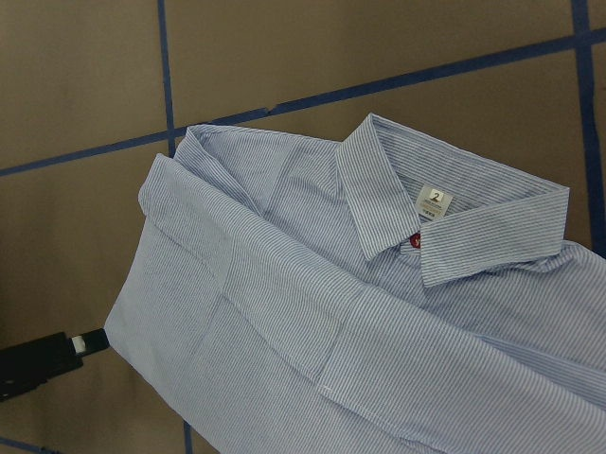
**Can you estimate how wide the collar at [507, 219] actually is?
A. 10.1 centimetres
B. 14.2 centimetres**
A. 10.1 centimetres

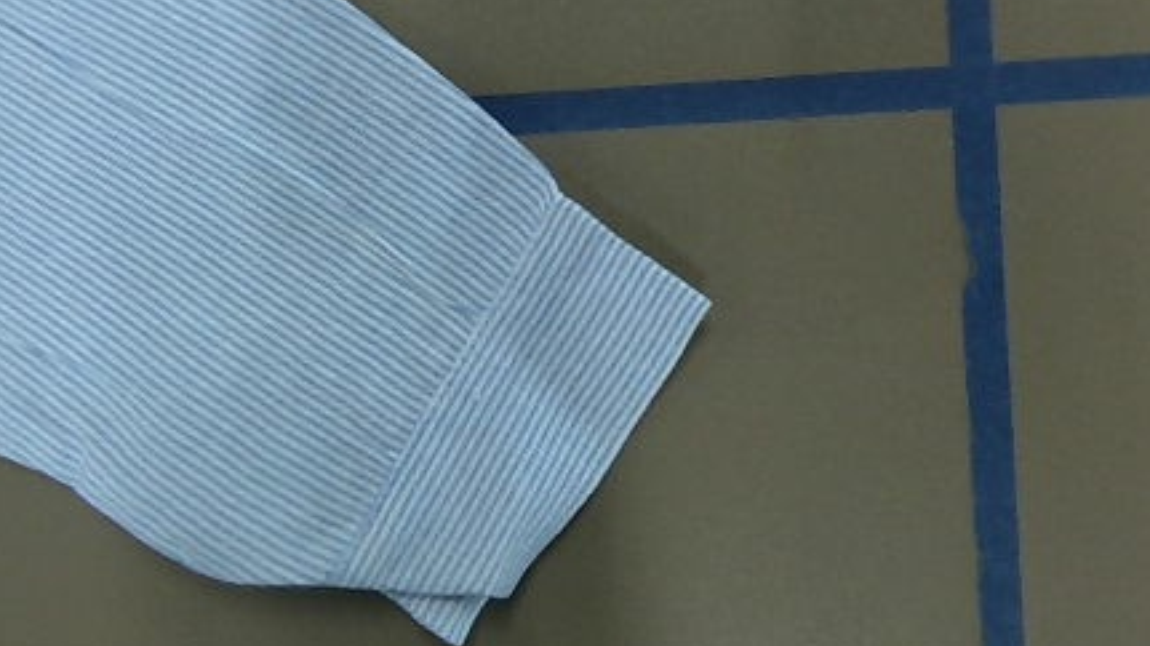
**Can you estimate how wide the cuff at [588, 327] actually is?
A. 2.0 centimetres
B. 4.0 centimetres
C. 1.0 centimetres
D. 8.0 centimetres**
B. 4.0 centimetres

